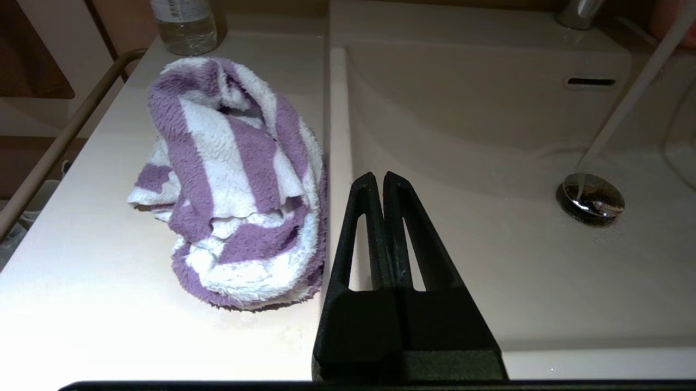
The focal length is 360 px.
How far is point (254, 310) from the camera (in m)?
0.226
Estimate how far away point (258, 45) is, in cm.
46.8
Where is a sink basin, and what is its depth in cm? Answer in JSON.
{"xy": [489, 136], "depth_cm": 40.9}
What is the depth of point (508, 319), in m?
0.270
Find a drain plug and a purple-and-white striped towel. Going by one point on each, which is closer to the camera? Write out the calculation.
Drain plug: at (592, 196), depth: about 34.7 cm
Purple-and-white striped towel: at (234, 179), depth: about 22.2 cm
Compare the depths: 22.2 < 34.7
Answer: purple-and-white striped towel
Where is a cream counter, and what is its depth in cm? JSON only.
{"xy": [82, 271], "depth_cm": 23.5}
